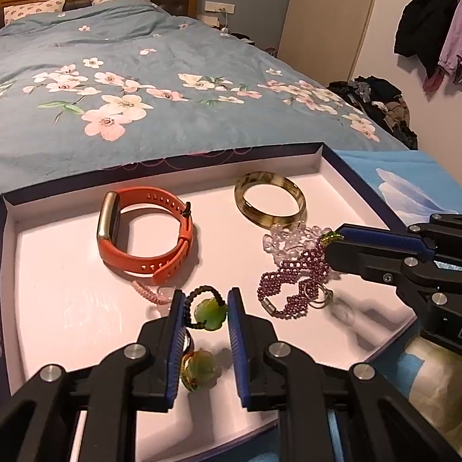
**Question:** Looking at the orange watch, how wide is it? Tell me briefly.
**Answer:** 0.061 metres wide.

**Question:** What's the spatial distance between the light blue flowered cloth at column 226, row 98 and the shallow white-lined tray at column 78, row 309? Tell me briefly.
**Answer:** My estimate is 0.580 metres.

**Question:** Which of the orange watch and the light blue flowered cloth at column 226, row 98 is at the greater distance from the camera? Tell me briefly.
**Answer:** Looks like the light blue flowered cloth.

